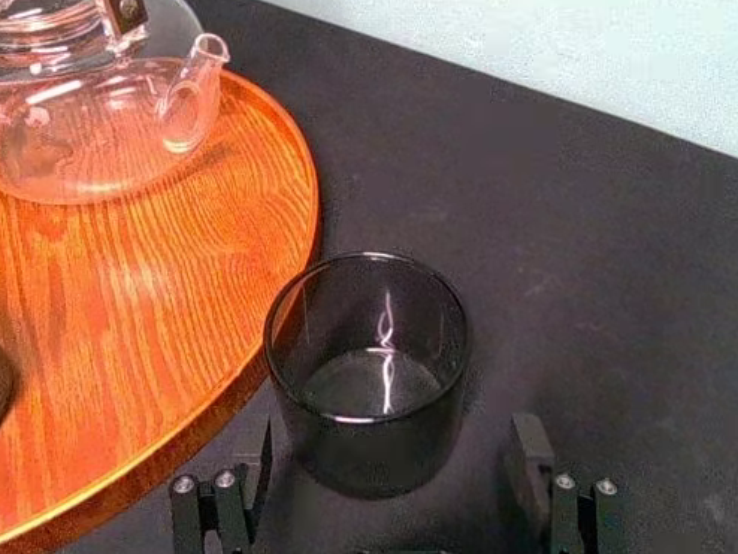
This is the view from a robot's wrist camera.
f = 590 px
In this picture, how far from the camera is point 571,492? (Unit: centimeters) 15.3 centimeters
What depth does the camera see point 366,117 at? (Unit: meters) 0.361 meters
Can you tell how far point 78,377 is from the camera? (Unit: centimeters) 23.9 centimeters
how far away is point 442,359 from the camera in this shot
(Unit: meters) 0.220 meters
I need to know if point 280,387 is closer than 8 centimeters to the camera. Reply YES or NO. NO
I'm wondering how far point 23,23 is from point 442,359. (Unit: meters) 0.234 meters
